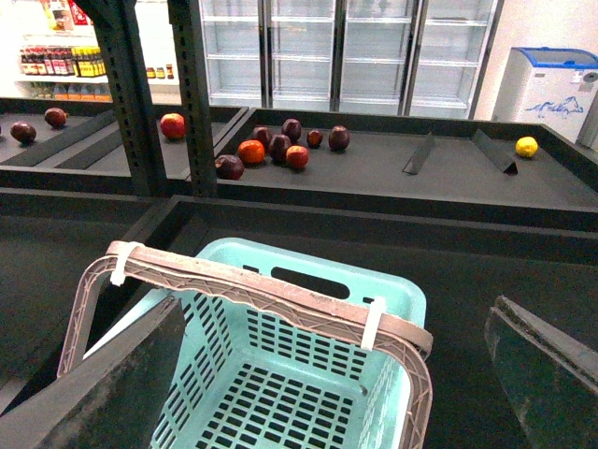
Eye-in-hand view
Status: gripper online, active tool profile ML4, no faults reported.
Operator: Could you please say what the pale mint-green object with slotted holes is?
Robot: It is a plastic shopping basket.
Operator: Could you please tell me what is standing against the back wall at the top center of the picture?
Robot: It is a set of empty white shelves behind glass doors, like a display fridge.
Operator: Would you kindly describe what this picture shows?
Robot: A pale green plastic basket with brownish handles sits in front of dark store-like display counters holding a few pieces of fruit, with shelves of bottles and a glass-fronted cabinet behind.
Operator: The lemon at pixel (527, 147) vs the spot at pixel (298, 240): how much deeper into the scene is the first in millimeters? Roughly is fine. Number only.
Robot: 446
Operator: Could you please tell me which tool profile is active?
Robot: Tool profile ML4.
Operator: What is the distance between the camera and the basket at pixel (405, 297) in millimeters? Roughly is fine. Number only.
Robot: 432
